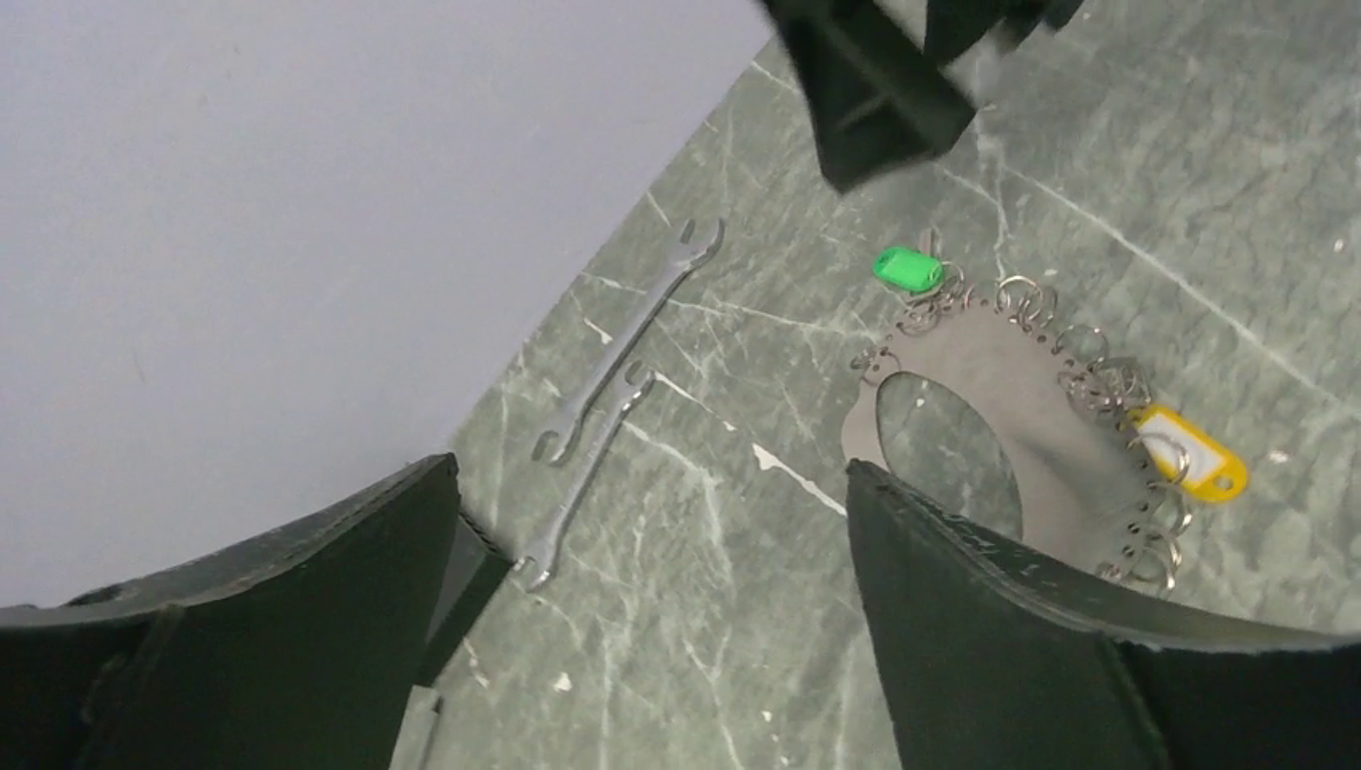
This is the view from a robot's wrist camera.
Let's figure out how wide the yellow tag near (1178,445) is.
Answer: 24 millimetres
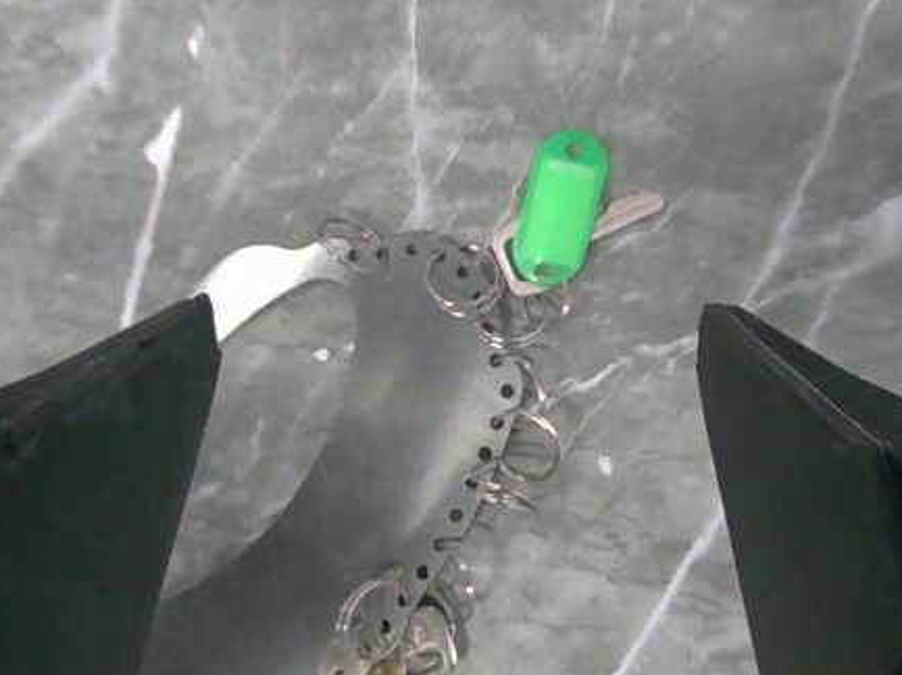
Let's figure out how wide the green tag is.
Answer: 22 millimetres
